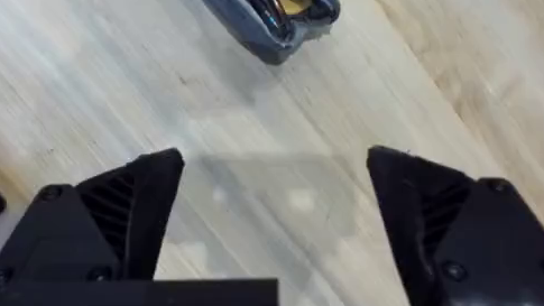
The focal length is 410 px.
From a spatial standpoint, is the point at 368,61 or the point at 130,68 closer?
the point at 130,68

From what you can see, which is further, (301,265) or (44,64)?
(301,265)

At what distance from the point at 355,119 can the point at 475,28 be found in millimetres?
170

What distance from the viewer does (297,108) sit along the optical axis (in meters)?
0.420

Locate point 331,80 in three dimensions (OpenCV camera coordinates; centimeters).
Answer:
(6.2, -7.6, 42.3)

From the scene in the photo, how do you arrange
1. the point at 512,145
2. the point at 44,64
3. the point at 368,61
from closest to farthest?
the point at 44,64 → the point at 368,61 → the point at 512,145

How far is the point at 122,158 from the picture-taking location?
15.65 inches

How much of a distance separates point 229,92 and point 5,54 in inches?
8.26

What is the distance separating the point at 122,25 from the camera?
0.389 metres

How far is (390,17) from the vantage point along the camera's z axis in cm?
42.8

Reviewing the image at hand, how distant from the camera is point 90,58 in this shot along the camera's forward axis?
38.7 centimetres

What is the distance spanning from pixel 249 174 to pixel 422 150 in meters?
0.188

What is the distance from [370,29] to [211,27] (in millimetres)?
166

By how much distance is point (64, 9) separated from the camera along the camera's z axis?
1.248 feet

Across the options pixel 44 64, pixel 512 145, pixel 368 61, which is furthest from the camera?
pixel 512 145

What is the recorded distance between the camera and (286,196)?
424mm

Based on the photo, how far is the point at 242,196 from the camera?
417mm

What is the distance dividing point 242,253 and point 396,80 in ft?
0.795

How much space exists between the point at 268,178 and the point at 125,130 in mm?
149

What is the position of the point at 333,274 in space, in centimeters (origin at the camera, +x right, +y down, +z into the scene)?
(6.4, 12.7, 43.7)

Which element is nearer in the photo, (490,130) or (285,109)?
(285,109)

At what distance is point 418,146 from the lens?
44.2cm

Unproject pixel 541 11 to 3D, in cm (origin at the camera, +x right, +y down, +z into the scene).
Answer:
(30.4, -16.0, 45.4)
